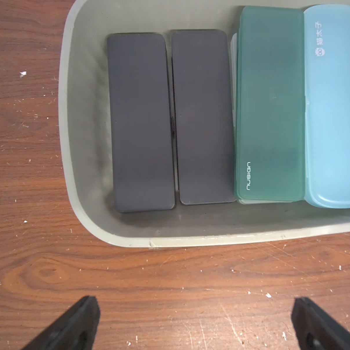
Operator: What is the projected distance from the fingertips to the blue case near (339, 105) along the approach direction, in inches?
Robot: In the pointing direction, the distance still to close between the jaws and the blue case near (339, 105) is 6.7 inches.
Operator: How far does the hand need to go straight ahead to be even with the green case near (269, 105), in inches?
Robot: Along where the gripper points, the separation between its tips and the green case near (269, 105) is 6.5 inches.
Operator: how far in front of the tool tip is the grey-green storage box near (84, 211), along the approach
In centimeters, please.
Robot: The grey-green storage box near (84, 211) lies ahead of the gripper tips, along the gripper axis, by 9.2 centimeters.
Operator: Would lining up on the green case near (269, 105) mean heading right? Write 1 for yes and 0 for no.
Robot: 1
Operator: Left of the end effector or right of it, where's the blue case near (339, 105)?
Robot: Measured against the claw, the blue case near (339, 105) lies right.
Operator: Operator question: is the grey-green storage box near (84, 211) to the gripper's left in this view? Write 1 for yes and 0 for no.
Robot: 1
